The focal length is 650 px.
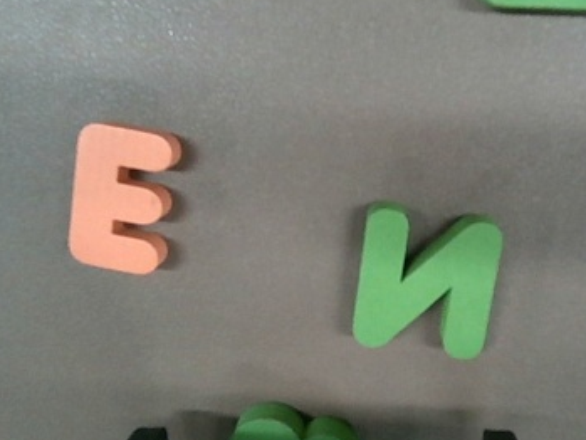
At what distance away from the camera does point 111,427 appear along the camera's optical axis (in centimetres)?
16.7

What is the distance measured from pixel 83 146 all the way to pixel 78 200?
0.039 ft

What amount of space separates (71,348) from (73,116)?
5.6 centimetres

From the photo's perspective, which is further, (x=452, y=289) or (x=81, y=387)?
(x=81, y=387)

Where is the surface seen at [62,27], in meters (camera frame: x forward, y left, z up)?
(0.148, 0.050, 0.042)

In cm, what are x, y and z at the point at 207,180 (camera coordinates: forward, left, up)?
(15.0, 1.9, 0.9)

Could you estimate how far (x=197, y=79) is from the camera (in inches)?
5.76

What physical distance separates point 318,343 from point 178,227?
1.67 inches

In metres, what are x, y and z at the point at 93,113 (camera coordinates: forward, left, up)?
(0.151, 0.044, 0.024)

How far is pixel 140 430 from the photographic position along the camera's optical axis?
15.5cm

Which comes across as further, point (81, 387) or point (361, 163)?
point (81, 387)

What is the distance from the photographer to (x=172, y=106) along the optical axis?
0.148 m

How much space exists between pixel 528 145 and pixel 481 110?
13 millimetres

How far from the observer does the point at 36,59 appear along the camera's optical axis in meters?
0.150

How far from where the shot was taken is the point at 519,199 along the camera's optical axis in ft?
0.464

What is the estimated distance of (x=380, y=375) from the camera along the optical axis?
15.5cm

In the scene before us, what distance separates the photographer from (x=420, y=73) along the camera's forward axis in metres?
0.139

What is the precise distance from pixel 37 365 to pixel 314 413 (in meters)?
0.069

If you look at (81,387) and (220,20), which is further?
(81,387)

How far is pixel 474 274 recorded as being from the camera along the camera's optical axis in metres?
0.138

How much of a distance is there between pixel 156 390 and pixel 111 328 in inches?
0.74
